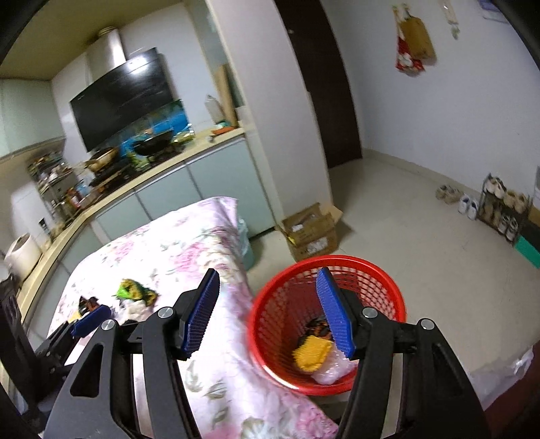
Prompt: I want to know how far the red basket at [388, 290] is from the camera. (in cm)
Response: 23.5 cm.

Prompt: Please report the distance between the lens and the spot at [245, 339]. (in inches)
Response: 9.2 in.

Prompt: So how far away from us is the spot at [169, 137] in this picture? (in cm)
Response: 121.5 cm.

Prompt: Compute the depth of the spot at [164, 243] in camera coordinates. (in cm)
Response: 46.6 cm.

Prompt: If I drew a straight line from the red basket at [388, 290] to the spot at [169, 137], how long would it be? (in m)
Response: 1.451 m.

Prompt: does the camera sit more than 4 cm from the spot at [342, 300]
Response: Yes.

